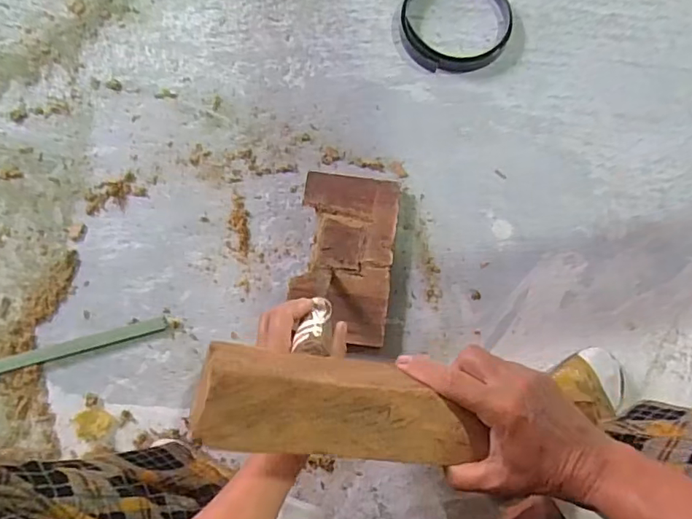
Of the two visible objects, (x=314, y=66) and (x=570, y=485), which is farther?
(x=314, y=66)

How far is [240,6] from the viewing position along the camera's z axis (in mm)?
731

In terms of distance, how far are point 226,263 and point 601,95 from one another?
56.5cm

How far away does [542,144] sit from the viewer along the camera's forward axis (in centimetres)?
68.8

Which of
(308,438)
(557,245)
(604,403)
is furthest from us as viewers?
(557,245)

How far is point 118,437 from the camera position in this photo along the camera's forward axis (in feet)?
1.98

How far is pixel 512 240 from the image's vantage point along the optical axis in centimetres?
66.5

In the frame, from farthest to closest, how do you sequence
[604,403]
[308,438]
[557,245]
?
[557,245]
[604,403]
[308,438]

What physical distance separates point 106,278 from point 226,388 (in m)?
0.41

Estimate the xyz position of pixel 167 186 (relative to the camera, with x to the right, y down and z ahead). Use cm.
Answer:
(-23.6, -9.6, 67.4)

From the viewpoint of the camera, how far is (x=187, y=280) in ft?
2.12

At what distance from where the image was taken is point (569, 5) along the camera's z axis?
2.397ft

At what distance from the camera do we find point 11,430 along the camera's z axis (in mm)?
597

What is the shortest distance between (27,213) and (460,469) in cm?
60.9

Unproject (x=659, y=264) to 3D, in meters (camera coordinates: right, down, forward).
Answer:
(0.401, 0.006, 0.652)

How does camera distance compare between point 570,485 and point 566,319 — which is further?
point 566,319

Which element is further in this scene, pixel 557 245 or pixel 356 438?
pixel 557 245

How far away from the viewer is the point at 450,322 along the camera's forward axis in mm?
643

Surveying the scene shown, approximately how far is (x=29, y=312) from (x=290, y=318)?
1.260 feet

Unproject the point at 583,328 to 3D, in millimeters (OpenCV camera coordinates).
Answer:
(299, 87, 642)

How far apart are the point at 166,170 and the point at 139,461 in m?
0.37

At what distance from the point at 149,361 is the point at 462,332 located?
38.9 cm

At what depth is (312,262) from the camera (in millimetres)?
645
